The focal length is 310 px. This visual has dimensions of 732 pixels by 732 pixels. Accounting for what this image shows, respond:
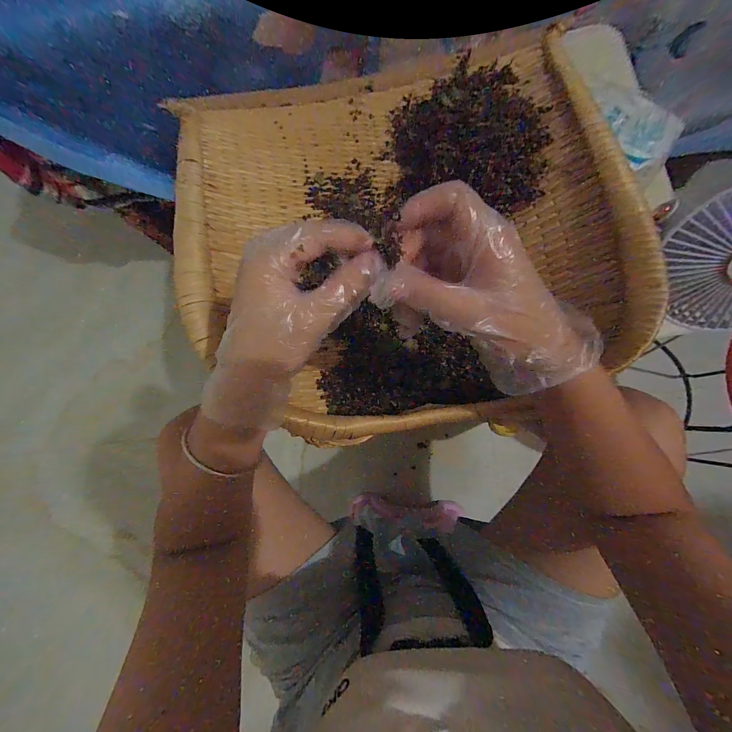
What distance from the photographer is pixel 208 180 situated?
0.405 meters

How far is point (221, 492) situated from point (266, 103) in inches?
21.63

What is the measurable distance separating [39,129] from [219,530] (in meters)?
0.717

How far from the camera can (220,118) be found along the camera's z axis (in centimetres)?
44.6

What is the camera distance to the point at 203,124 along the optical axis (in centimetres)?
42.9

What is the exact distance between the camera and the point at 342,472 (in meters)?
0.853

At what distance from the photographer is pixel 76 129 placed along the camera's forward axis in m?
0.530

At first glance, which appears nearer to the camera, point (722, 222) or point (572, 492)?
point (722, 222)

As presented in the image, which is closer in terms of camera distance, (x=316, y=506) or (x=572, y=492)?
(x=572, y=492)

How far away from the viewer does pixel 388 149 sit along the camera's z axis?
1.520ft

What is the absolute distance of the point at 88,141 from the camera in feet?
1.777

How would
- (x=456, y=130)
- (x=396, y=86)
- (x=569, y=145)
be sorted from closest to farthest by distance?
(x=569, y=145) < (x=456, y=130) < (x=396, y=86)

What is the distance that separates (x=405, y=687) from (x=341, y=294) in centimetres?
28.5

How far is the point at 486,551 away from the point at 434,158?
56.6 centimetres

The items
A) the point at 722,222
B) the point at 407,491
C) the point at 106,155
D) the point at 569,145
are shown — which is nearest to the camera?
the point at 722,222

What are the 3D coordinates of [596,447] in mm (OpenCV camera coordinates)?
(275, 97, 373)

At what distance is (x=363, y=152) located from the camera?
0.469 metres

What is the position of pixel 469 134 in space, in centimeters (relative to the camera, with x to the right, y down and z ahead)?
(13.6, -30.4, 41.1)

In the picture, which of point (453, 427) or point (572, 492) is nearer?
point (572, 492)

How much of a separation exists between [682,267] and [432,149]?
32.8 centimetres

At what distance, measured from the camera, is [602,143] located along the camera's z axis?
0.338m

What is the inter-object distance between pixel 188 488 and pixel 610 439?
1.506 ft

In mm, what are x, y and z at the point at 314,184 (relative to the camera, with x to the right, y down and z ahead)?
(-77, -271, 465)
